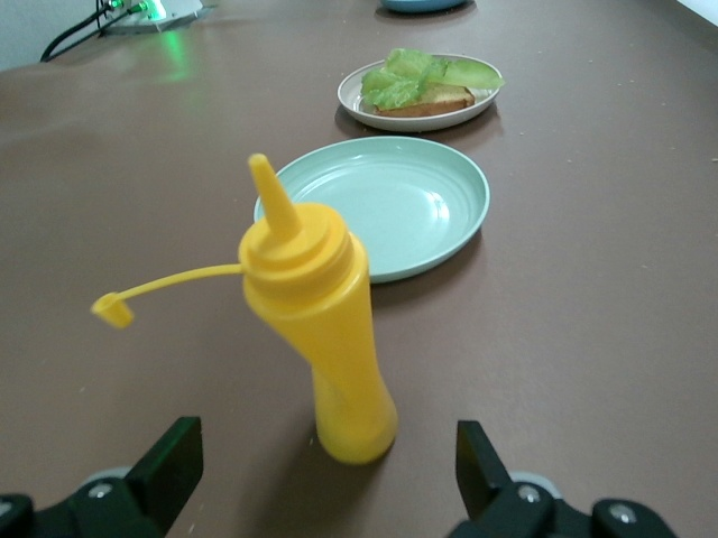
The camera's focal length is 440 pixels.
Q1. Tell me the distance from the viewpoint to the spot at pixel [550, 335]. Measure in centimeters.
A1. 28 cm

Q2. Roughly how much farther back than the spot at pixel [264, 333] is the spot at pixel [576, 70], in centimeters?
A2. 26 cm

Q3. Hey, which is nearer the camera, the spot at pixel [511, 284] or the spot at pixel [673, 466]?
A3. the spot at pixel [673, 466]

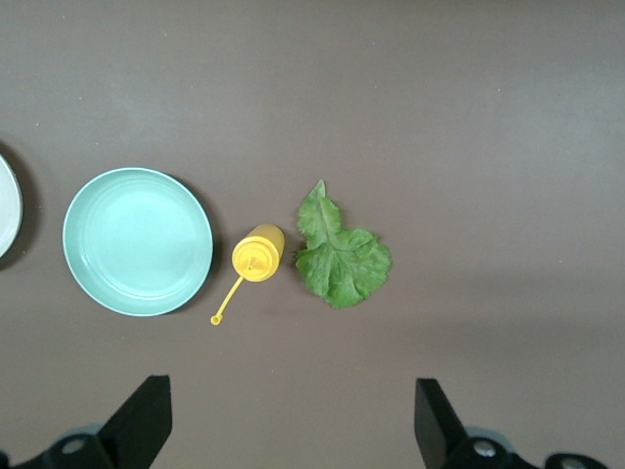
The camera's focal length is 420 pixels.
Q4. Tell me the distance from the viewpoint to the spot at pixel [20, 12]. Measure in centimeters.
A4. 54 cm

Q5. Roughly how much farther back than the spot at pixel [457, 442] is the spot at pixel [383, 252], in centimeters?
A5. 44 cm

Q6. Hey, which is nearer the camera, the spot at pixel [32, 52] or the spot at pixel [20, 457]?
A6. the spot at pixel [32, 52]

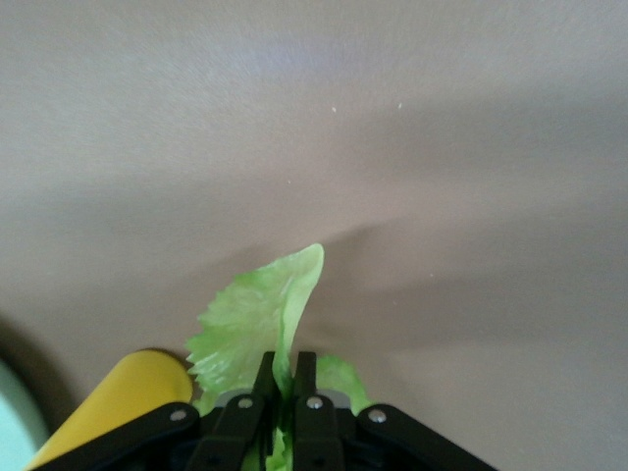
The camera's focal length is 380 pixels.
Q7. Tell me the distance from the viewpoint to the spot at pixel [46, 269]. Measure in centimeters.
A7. 21 cm

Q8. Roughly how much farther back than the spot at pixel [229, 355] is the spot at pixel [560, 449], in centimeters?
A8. 4 cm

